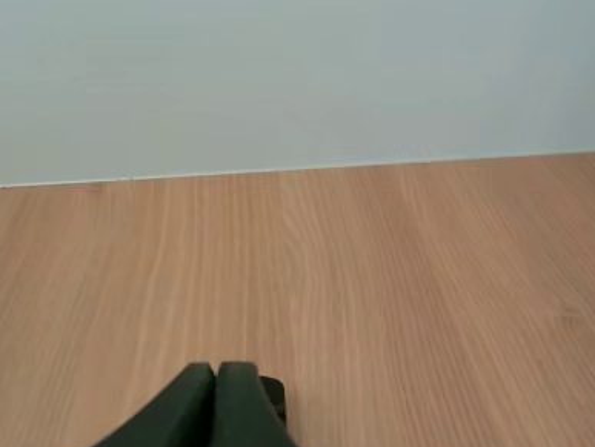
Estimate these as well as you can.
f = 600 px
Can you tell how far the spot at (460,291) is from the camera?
32.7 cm
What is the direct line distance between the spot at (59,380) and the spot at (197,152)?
19.7 cm
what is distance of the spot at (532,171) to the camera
43.0 cm
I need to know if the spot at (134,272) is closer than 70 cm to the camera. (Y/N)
Y
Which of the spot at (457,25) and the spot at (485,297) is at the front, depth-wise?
The spot at (485,297)
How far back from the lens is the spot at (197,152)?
42.7 cm
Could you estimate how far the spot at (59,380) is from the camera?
28.2 cm
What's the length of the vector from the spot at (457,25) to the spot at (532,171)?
12.0 cm
